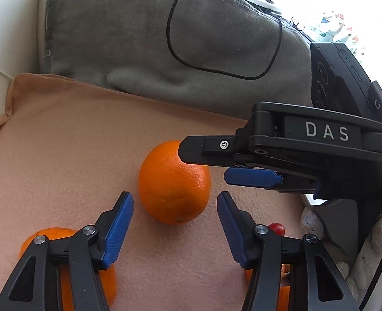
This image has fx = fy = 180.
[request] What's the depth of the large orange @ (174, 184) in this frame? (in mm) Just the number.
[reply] 126
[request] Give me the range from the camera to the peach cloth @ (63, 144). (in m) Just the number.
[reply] 0.162
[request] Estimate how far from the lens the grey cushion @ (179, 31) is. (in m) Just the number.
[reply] 0.179
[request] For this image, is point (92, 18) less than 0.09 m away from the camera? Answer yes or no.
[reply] No.
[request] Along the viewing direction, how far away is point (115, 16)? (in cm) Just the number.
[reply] 16.1
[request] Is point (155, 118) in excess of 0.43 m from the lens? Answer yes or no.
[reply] No.
